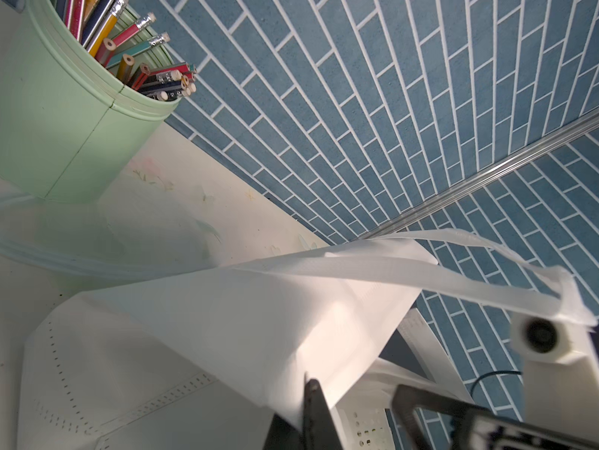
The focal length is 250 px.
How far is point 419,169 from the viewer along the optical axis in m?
0.728

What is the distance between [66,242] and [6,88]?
126mm

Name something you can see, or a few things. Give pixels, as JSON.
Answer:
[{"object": "strap", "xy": [416, 281]}]

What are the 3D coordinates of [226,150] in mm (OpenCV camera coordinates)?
(-157, -148, 553)

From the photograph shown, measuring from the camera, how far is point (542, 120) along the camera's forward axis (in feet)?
2.211

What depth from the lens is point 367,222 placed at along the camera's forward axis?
87.9 cm

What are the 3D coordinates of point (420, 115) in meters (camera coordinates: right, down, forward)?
(0.277, -0.231, 0.586)

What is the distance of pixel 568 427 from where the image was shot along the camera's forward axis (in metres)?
0.138

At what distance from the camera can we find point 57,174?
23.4cm

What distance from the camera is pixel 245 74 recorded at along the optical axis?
0.451m

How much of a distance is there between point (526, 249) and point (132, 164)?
915 millimetres

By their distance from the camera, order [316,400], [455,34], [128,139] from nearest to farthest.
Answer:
[316,400], [128,139], [455,34]

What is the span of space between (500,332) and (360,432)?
17.89 inches

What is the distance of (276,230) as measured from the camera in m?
0.620

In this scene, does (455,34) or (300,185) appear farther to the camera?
(300,185)

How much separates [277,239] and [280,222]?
0.066 meters

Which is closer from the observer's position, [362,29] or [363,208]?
[362,29]

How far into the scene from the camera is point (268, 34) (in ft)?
1.367
